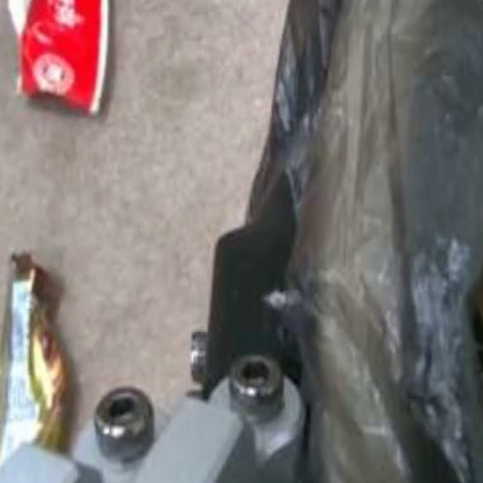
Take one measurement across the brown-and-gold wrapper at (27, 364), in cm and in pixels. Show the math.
Actual span ≈ 5.7 cm
Opposite edges: (2, 363), (68, 367)
Span in pixels = √((68 − 2)² + (367 − 363)²) = 66 px
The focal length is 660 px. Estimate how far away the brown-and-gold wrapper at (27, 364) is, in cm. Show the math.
Depth = focal length × actual span / span in pixels = 660 × 5.7 / 66 = 57.0 cm
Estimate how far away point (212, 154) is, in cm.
66.3
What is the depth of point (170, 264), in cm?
61.4
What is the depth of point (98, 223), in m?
0.648
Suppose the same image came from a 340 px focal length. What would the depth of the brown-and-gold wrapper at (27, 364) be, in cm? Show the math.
Depth = focal length × actual span / span in pixels = 340 × 5.7 / 66 = 29.4 cm
